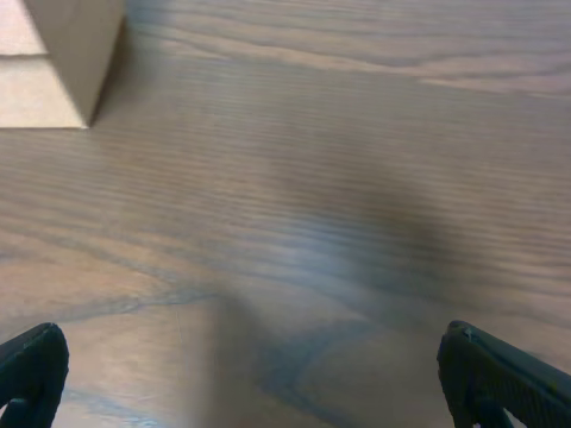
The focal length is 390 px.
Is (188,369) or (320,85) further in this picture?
(320,85)

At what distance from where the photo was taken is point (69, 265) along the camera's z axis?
0.638ft

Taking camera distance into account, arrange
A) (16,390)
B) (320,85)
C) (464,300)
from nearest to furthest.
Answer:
(16,390) < (464,300) < (320,85)

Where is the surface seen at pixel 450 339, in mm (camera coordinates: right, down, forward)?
(38, 29, 93)

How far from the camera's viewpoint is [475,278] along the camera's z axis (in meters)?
0.21

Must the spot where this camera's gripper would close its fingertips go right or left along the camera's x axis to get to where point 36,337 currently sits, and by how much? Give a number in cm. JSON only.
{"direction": "left", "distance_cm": 4.7}

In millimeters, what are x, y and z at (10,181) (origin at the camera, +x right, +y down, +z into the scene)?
(-167, -20, 217)

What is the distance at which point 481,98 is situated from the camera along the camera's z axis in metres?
0.28

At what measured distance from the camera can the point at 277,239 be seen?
0.692 ft

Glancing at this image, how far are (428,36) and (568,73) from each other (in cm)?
9.9

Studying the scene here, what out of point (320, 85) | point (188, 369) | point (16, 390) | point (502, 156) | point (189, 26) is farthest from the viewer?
point (189, 26)

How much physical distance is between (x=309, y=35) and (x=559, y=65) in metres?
0.18

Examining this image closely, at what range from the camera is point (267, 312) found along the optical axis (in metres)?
0.19

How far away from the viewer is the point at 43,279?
189 mm

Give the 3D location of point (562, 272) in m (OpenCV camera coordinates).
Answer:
(0.143, 0.030, 0.213)

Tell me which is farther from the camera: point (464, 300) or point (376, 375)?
point (464, 300)

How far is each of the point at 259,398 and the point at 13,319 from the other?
127 millimetres

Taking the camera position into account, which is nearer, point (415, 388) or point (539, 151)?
point (415, 388)

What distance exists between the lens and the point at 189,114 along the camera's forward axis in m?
0.25

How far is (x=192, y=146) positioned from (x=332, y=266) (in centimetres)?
11.4

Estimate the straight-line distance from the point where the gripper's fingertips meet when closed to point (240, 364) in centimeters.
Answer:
9.1

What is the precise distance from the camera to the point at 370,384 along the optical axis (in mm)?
178

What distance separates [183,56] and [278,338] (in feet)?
0.71

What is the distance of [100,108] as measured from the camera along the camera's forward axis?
9.89 inches

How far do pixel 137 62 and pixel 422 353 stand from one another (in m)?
0.27

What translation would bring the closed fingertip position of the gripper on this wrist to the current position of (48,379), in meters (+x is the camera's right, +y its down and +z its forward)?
(-0.046, 0.005, -0.009)

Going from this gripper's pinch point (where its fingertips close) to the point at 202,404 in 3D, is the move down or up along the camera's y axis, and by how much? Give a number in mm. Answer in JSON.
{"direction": "down", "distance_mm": 50}
